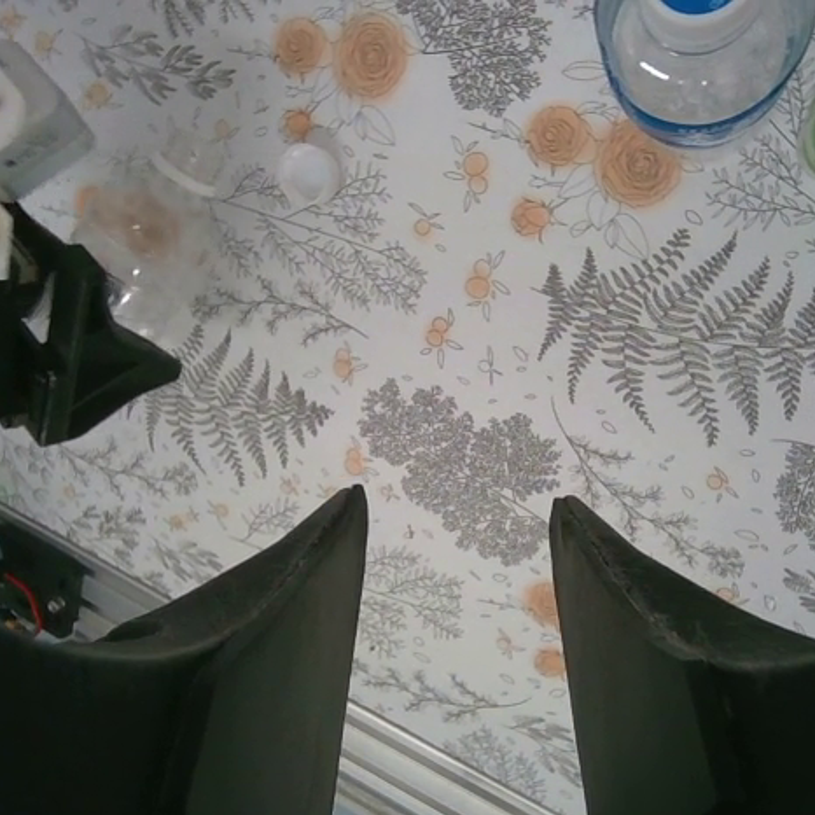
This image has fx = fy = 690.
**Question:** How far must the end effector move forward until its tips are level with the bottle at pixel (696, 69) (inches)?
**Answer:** Approximately 4.3 in.

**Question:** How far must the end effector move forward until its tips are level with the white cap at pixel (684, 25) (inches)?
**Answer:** Approximately 3.8 in.

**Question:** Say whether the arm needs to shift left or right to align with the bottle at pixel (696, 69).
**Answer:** The answer is right.

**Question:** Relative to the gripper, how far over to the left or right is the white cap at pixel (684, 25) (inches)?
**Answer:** Close to 2.1 in to the right.

